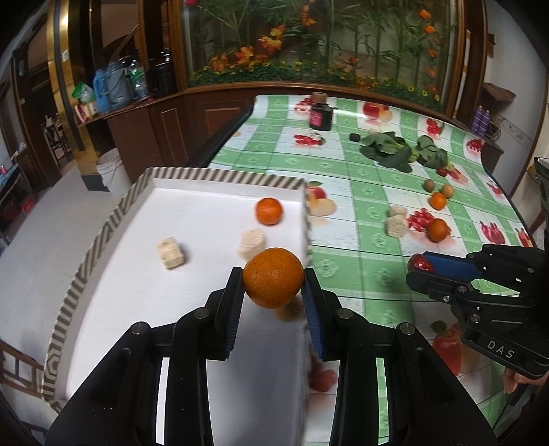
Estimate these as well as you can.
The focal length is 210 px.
Say the depth of pixel (x=345, y=145). (Unit: cm) Close to 41.0cm.
Distance of pixel (x=400, y=308) from the lens? (Unit: cm) 17.4cm.
For pixel (x=255, y=78) and pixel (x=385, y=231), whose distance to the camera is larger? My answer is pixel (x=255, y=78).
How far does the camera sit from pixel (x=311, y=207)? (Unit: cm) Approximately 27.6cm.
Tell me the distance from the viewpoint to pixel (x=133, y=103). (Unit: cm) That's 101.4cm.
Where along the depth axis is pixel (x=195, y=115), counting from the camera? (Unit: cm) Roughly 118.9cm from the viewpoint.
Distance from pixel (x=311, y=207) to pixel (x=400, y=308)? (Unit: cm) I get 16.8cm.
